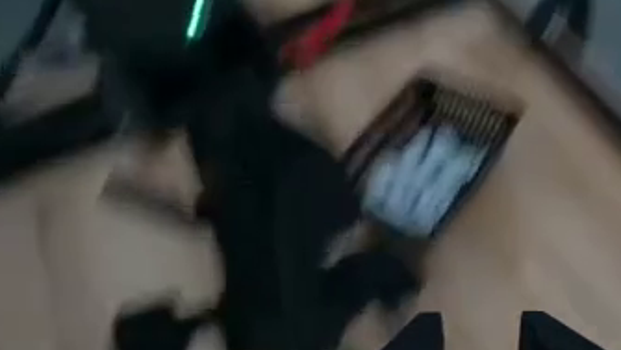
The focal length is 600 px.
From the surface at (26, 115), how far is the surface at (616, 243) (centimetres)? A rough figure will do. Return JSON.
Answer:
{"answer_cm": 61}
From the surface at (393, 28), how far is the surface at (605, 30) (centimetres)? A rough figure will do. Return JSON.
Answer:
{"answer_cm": 144}
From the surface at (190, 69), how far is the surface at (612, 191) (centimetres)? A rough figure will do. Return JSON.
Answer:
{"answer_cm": 38}
